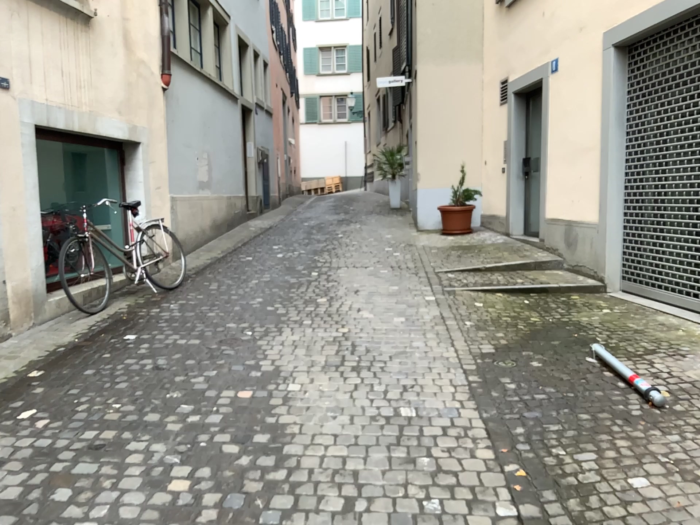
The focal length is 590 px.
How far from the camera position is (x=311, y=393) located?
134 inches

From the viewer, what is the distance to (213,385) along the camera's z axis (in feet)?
11.6

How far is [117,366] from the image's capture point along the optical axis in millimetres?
3873

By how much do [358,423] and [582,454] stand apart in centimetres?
107

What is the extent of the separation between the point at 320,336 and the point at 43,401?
1889 millimetres

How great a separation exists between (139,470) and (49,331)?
2.60m

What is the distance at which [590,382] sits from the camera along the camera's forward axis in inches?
134

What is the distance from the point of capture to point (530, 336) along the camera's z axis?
439 cm

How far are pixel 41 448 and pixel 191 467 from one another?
2.62ft

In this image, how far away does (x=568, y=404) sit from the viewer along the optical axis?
3137 mm

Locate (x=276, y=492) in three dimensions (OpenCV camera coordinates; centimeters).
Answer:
(-28, 96, 244)

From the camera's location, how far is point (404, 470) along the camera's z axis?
2586 millimetres

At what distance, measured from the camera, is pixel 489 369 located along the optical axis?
3.72m

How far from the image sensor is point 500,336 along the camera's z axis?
173 inches

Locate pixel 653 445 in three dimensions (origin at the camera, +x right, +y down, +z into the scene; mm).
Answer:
(1408, 832, 2662)

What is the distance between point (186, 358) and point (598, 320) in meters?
3.27

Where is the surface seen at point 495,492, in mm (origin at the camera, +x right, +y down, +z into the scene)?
(620, 944, 2406)
